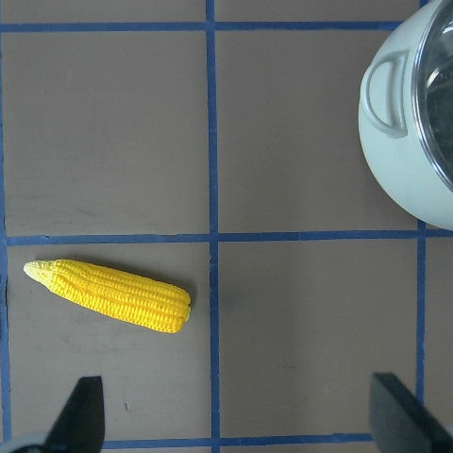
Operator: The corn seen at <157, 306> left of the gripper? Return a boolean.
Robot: true
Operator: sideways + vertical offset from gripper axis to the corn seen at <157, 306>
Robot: left: 2.2 inches, down: 2.1 inches
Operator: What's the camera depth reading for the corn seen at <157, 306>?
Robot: 17.8 inches
